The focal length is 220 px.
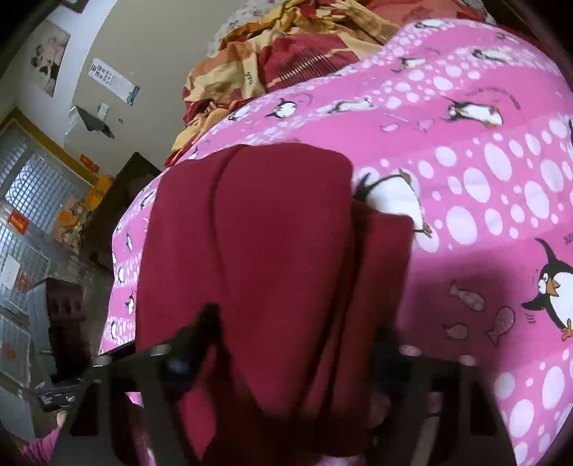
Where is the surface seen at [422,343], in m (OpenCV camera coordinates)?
(0.072, 0.050, 0.088)

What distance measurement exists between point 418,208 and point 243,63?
65.8 centimetres

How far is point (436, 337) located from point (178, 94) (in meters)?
1.542

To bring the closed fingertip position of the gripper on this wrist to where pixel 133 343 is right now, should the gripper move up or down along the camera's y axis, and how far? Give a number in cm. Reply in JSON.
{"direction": "down", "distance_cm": 6.7}

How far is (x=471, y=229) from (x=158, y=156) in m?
1.964

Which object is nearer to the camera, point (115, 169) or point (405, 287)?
point (405, 287)

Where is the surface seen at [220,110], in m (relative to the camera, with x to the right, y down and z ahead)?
(-0.128, -0.279, 0.377)

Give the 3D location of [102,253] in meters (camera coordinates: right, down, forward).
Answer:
(-1.809, 0.073, 1.658)

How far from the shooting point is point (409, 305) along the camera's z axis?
101 mm

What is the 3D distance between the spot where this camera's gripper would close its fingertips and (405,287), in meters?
0.072

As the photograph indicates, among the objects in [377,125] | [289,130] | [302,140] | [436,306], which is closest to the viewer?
[436,306]

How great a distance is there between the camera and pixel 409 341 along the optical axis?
0.304 feet

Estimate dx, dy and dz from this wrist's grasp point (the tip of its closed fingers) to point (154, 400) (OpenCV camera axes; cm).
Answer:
(-4.0, 1.0, -8.4)

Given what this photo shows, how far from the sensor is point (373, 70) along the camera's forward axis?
0.662 ft

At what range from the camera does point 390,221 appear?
0.350ft

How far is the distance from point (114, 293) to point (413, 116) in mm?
678

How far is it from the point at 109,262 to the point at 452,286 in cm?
249.1

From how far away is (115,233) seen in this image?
1.545 ft

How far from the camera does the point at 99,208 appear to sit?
3.885ft

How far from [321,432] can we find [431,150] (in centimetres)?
17.5

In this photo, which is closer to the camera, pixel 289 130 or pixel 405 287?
pixel 405 287

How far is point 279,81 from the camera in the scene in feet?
1.600

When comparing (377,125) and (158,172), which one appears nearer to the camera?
(377,125)

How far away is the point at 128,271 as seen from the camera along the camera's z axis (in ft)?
1.346

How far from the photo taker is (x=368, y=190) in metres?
0.132

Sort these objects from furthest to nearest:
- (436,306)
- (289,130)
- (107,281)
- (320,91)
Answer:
(107,281) > (320,91) > (289,130) > (436,306)

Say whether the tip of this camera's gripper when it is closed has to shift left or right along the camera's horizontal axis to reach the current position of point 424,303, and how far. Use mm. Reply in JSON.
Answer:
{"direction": "right", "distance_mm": 74}
